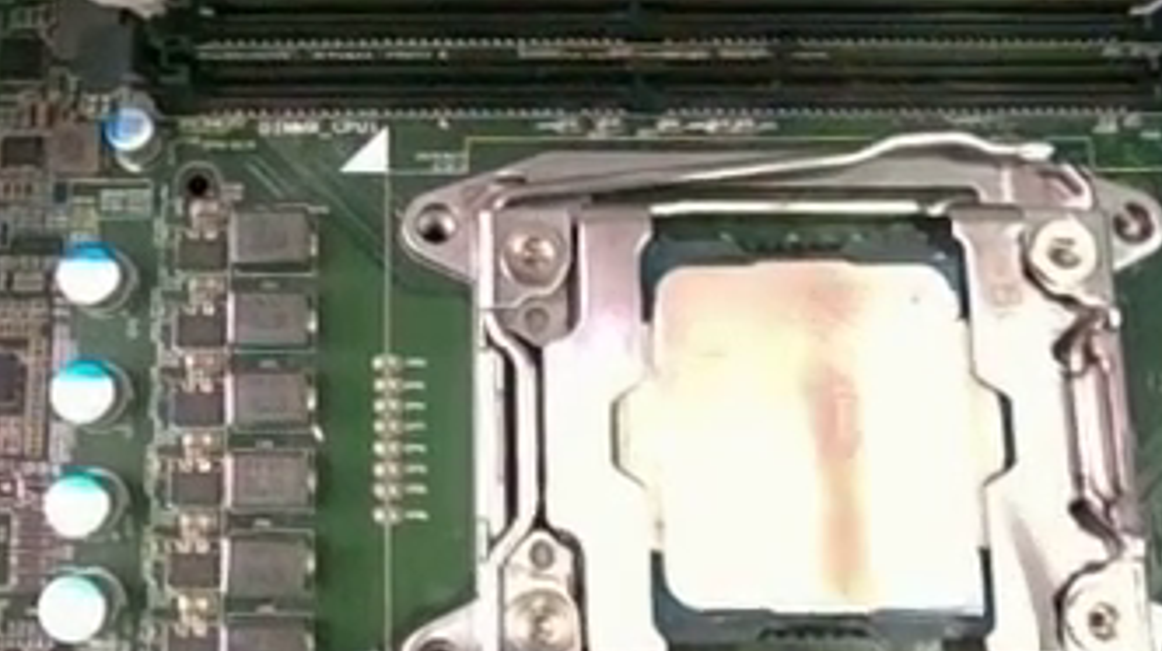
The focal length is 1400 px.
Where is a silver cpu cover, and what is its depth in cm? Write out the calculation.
Location: (810, 495)
Endpoints: (478, 465), (1128, 433)
Size in pixels = sqrt((1128 - 478)^2 + (465 - 433)^2) = 651 px
True size ≈ 8.3 cm
Depth = focal length * true size / size in pixels = 1400 * 8.3 / 651 = 17.8 cm
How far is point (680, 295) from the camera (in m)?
0.177
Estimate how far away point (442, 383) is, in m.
0.181
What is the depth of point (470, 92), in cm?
18.8
